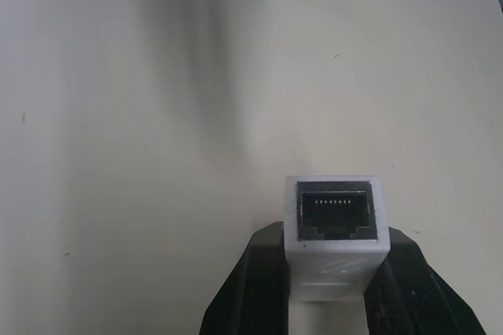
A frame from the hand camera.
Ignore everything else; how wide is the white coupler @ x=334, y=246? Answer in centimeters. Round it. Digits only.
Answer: 2
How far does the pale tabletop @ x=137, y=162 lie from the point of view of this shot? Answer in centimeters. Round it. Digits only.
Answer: 11
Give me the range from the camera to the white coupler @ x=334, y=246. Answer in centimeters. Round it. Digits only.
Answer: 7
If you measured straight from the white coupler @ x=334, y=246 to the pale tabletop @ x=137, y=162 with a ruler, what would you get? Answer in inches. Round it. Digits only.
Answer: 3
